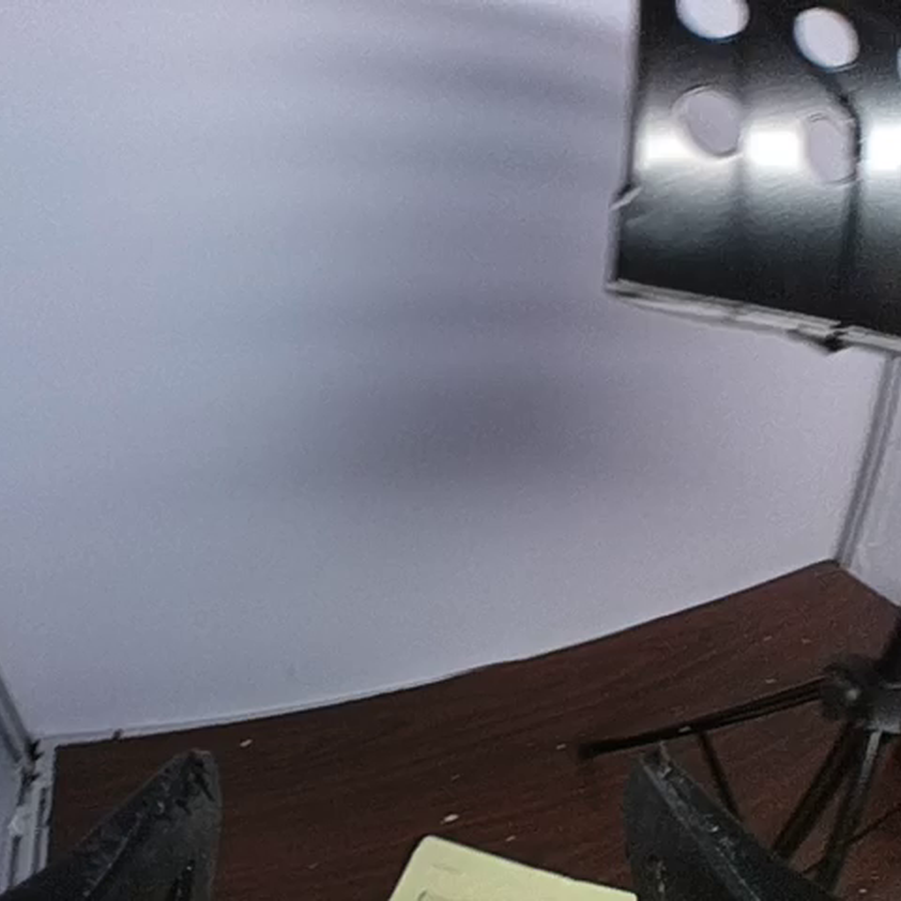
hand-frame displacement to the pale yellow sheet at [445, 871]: right: 0.020 m, down: 0.393 m and forward: 0.199 m
